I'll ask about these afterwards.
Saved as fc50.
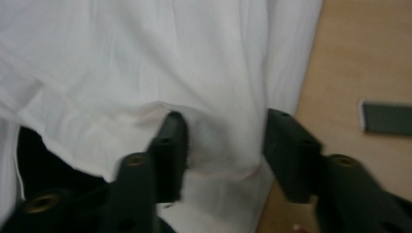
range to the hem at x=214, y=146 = 10.9 cm
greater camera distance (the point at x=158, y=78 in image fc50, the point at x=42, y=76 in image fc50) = The point at x=42, y=76 in image fc50
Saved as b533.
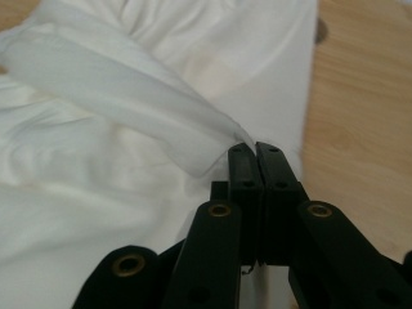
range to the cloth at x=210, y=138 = 17.4 cm
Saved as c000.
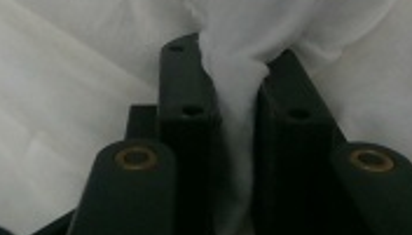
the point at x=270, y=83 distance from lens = 8.7 cm
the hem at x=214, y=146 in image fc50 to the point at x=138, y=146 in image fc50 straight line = 5.8 cm
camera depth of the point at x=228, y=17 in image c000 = 9.8 cm
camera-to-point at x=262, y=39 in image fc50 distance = 13.8 cm
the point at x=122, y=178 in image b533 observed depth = 17.3 cm
